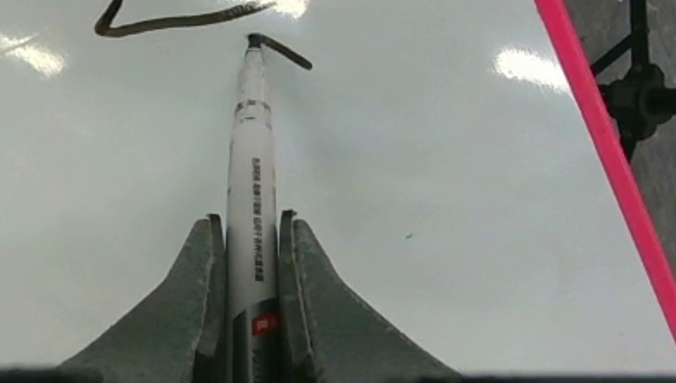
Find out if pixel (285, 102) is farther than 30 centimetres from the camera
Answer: No
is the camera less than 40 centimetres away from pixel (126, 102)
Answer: Yes
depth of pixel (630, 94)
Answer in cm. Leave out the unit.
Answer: 40.9
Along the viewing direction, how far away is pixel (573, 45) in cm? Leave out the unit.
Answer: 18.6
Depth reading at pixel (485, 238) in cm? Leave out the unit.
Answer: 21.2
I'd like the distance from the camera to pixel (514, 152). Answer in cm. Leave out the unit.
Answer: 19.9
